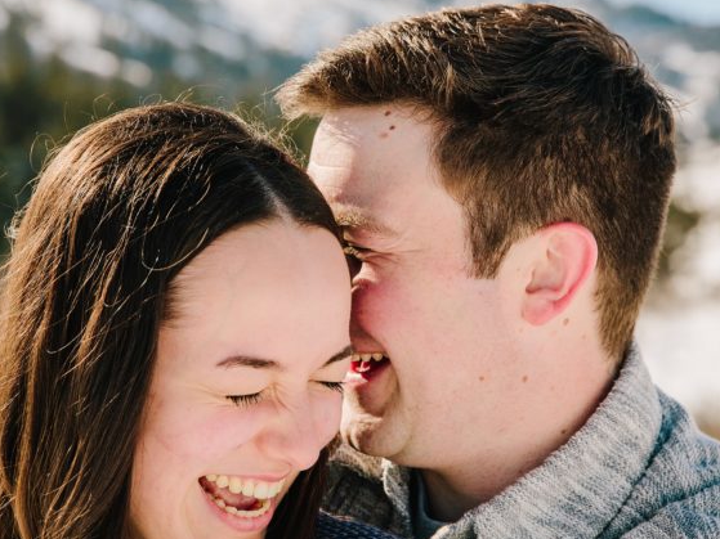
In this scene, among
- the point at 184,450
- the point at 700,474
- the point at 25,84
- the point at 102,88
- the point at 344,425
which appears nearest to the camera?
the point at 184,450

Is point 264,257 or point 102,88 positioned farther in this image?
point 102,88

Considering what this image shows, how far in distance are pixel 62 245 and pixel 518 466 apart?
1127 millimetres

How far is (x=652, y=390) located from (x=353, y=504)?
79 centimetres

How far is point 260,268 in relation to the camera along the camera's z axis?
1.75 m

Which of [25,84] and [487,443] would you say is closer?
[487,443]

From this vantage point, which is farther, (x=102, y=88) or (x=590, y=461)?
(x=102, y=88)

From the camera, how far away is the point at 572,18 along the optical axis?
2408 mm

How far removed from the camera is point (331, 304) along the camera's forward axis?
5.99 ft

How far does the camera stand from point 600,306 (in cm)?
235

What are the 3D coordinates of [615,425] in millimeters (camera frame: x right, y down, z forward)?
(526, 322, 2158)

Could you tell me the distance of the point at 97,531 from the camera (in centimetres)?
178

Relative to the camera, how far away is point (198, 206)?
68.5 inches

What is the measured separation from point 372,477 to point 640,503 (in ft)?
2.54

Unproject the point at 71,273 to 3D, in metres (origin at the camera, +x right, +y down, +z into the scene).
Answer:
(-0.50, 0.01, 1.78)

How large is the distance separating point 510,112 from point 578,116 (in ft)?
0.54

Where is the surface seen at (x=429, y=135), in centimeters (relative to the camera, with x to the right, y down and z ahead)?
(15, -29, 227)

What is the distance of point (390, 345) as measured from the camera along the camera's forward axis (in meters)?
2.30

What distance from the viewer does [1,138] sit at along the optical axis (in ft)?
94.8

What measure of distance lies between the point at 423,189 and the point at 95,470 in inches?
36.9

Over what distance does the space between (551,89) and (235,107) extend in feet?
2.39

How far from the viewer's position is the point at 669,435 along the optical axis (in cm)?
221

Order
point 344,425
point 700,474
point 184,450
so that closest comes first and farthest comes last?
1. point 184,450
2. point 700,474
3. point 344,425
